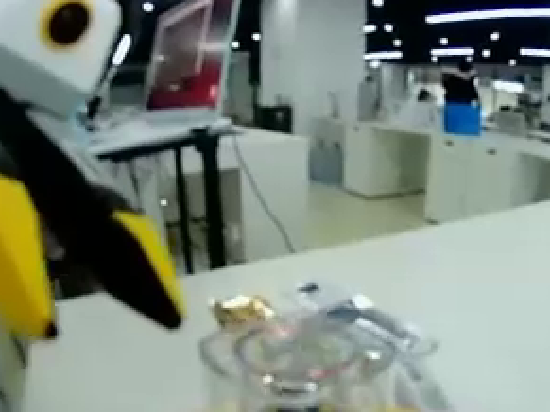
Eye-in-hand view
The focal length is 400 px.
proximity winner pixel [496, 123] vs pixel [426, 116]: pixel [426, 116]
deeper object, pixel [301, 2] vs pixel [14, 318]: pixel [301, 2]
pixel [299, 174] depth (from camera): 2.15 m
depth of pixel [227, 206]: 2.14 m
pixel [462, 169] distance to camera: 2.63 m
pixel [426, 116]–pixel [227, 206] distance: 2.03 m
